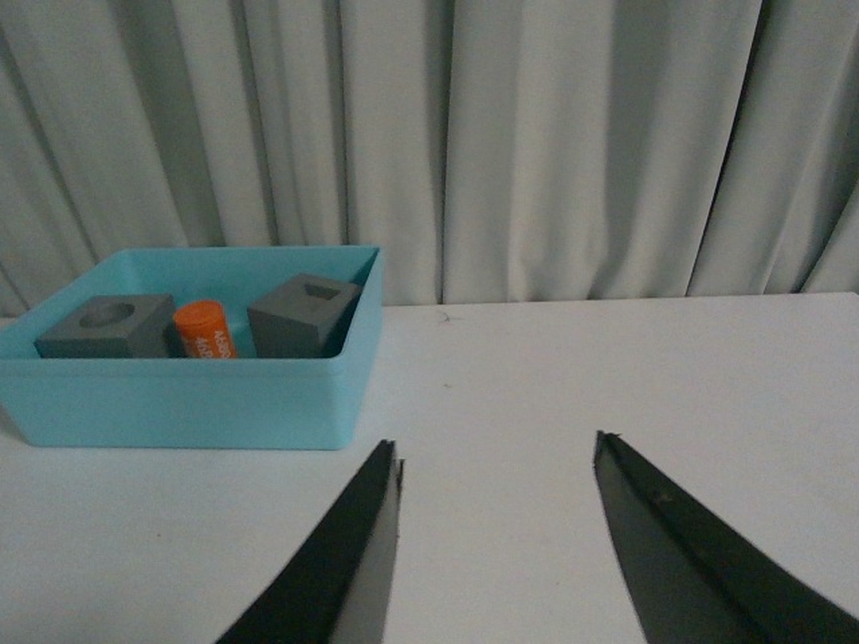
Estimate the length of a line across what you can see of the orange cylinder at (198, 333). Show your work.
Actual size ~ 4.3 cm
Opposite edges: (182, 339), (227, 325)
Apparent size = sqrt((227 - 182)**2 + (339 - 325)**2) = 47 px
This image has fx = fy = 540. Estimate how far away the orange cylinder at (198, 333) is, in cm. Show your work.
Depth = focal length * actual size / apparent size = 540 * 4.3 / 47 = 49.4 cm
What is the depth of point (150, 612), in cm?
35.2
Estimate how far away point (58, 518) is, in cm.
41.9
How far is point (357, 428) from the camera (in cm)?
50.4
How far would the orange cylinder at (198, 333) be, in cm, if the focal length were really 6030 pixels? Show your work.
Depth = focal length * actual size / apparent size = 6030 * 4.3 / 47 = 551.7 cm
